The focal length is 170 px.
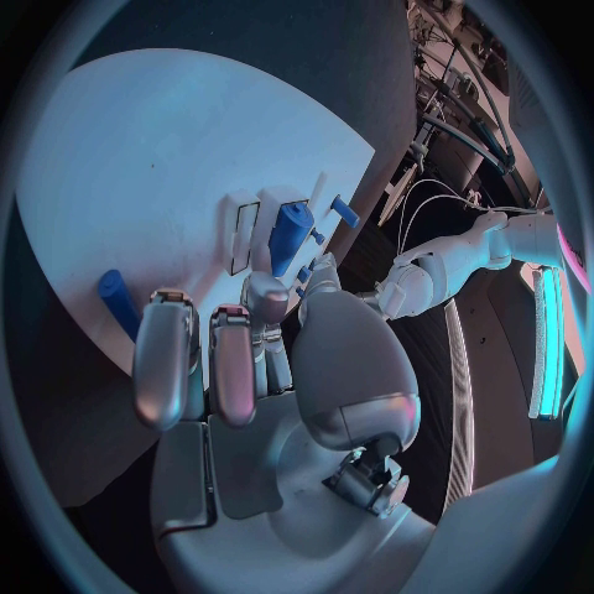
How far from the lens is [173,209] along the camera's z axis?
0.074 meters

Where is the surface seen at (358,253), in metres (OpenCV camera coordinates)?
(0.703, -0.371, 1.672)

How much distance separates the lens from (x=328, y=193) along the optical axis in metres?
0.206

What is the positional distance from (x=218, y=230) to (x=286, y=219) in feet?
0.172

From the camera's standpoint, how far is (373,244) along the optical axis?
190.6cm

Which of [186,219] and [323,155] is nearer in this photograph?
[186,219]

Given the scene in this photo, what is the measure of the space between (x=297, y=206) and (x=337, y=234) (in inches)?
11.77

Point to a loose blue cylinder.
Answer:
(118,301)

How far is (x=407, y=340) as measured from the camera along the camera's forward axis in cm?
130.8

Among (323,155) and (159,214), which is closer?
(159,214)

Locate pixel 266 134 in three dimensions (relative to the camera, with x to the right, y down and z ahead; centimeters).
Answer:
(-1.7, -8.6, 8.9)

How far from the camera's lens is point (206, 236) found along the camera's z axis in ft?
0.342

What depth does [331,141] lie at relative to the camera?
142 millimetres

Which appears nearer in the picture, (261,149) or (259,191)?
(261,149)

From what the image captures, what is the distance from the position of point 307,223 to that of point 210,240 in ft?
0.256

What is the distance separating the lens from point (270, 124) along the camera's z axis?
0.086 m

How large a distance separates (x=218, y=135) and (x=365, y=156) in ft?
0.838

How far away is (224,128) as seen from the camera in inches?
2.67
